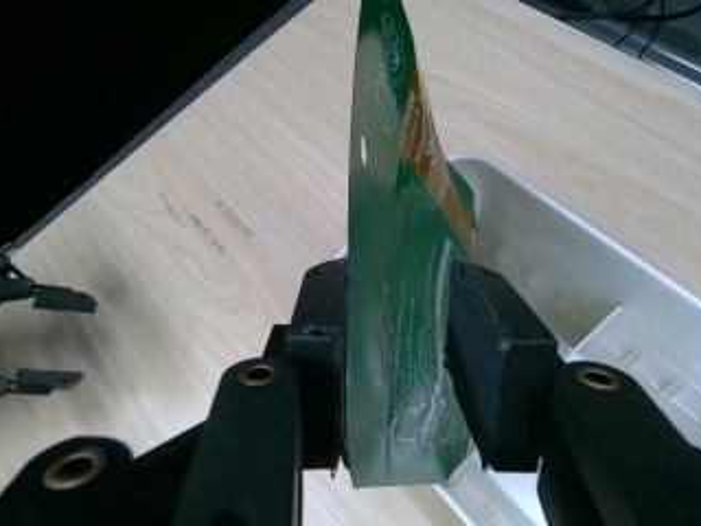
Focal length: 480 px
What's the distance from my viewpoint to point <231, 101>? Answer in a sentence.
Its depth is about 446 mm.
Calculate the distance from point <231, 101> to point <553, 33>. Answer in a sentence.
They're about 286 mm apart.
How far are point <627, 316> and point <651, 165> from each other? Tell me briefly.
About 133 mm apart.
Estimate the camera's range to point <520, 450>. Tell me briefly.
Estimated at 75 mm.
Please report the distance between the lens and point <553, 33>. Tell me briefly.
Estimated at 388 mm.
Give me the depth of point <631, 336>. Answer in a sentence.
The depth is 273 mm.
